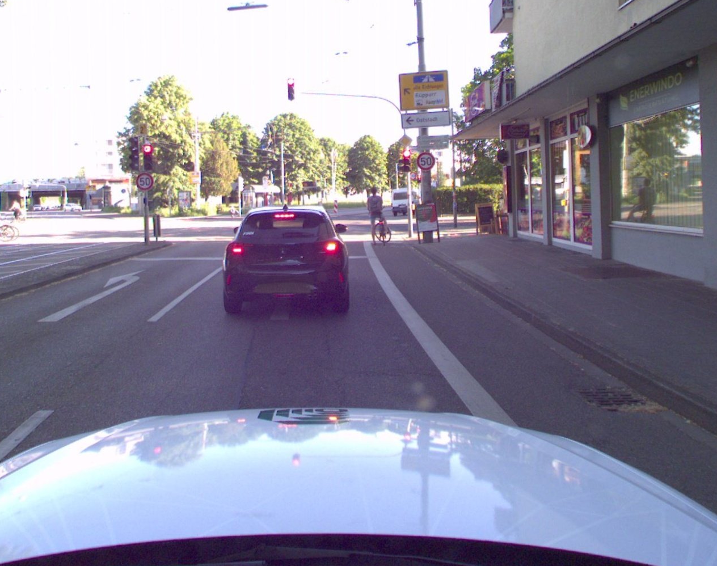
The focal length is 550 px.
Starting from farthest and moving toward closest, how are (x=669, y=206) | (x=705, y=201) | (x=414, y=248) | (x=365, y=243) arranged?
1. (x=365, y=243)
2. (x=414, y=248)
3. (x=669, y=206)
4. (x=705, y=201)

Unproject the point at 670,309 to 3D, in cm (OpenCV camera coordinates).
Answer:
(348, 24, 683)

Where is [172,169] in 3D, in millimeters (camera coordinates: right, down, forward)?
(-20540, -12152, 57205)

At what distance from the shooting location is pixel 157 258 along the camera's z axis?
46.2 ft

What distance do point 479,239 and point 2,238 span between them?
1932 cm

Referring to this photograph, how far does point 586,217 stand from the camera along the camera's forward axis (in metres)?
12.2

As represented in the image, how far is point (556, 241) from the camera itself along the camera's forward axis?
551 inches

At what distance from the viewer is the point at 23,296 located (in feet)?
27.6

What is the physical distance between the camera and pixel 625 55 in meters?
7.74

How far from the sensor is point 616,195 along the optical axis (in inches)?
436

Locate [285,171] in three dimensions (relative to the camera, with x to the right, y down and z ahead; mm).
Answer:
(-10399, -15212, 73764)

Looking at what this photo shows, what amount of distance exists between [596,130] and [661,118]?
3.69 feet

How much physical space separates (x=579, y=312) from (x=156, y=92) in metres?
57.9

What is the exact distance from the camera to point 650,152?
10.5 m

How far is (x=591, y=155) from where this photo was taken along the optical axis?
11.2 m

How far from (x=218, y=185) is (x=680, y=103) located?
57329 millimetres

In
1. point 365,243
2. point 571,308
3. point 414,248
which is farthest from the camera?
point 365,243

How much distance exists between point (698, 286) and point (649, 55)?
3.17 metres

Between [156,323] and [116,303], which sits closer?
[156,323]

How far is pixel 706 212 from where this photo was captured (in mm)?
7919

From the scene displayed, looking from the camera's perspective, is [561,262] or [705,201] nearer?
[705,201]

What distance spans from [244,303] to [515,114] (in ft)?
28.9

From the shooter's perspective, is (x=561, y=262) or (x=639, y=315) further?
(x=561, y=262)
